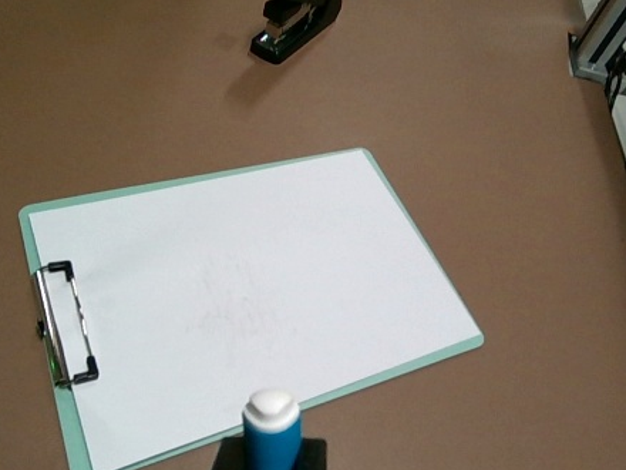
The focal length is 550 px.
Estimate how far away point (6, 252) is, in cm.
39.9
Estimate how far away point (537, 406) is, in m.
0.415
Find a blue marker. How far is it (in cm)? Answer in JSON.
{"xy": [272, 425], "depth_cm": 14.0}
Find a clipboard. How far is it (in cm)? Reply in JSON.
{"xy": [199, 292], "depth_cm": 41.0}
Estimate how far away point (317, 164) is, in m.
0.511
